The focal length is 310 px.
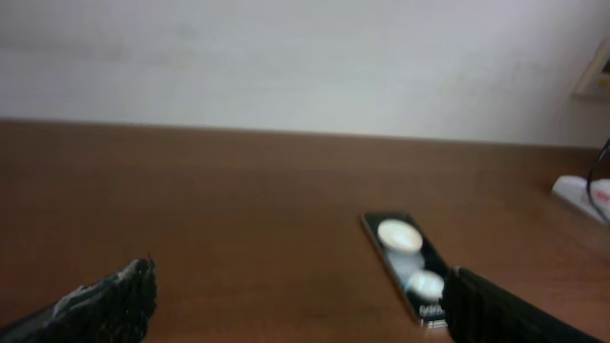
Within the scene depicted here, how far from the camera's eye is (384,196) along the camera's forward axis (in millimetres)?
480

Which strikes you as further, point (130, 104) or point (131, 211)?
point (130, 104)

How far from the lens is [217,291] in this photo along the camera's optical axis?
0.956 ft

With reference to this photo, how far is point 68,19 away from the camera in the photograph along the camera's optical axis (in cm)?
46.4

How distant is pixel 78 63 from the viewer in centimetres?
49.6

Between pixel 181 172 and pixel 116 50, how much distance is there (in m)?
0.24

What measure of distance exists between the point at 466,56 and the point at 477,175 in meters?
0.25

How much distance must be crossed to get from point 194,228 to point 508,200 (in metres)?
0.50

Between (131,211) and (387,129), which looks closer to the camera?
(131,211)

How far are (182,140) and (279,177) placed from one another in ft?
0.65

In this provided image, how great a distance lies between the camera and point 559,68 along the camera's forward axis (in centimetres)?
69.1

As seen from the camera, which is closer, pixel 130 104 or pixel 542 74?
pixel 130 104

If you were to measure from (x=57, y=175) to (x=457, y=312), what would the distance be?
0.49 m

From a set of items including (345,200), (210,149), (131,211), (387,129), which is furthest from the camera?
(387,129)

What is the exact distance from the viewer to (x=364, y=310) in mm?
297

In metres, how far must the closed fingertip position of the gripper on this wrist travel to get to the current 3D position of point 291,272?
0.24

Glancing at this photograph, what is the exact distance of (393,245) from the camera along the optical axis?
1.226 feet

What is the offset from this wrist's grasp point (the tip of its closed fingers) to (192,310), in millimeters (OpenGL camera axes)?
(-99, -88, -176)

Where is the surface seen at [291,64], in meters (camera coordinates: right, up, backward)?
(-0.027, 0.198, -0.570)

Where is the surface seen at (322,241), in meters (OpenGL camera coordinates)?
(0.020, -0.084, -0.373)

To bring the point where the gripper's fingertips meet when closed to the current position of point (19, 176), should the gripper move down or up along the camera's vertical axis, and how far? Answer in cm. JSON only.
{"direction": "up", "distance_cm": 2.8}

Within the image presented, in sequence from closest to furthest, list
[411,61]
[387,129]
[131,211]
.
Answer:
[131,211]
[411,61]
[387,129]

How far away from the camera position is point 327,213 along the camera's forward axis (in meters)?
0.42

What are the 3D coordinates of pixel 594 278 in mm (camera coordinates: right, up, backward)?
(360, -133, -383)

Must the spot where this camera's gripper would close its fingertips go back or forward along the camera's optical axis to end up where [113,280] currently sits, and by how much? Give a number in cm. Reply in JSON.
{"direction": "back", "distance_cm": 1.7}

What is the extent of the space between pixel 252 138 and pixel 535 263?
0.48 metres

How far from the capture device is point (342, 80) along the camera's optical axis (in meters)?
0.61
